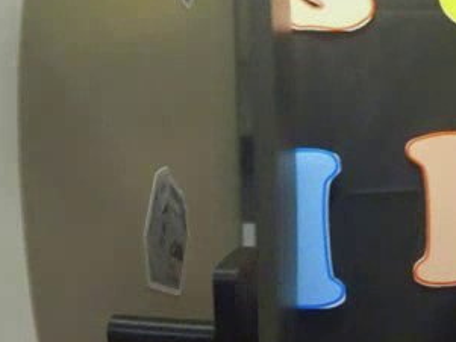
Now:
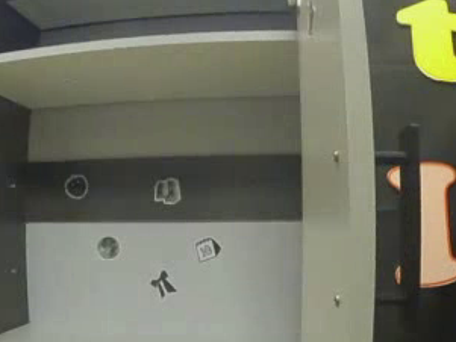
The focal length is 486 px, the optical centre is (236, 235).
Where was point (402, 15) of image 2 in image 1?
out of view
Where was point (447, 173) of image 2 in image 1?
out of view
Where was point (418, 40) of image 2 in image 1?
out of view
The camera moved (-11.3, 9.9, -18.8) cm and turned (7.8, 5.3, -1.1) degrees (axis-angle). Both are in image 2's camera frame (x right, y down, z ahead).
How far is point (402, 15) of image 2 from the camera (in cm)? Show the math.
Same point in image 1: out of view, so can't triangulate
Depth ≈ 116.5 cm
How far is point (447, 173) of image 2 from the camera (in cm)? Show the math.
Same point in image 1: out of view, so can't triangulate
Depth ≈ 111.5 cm
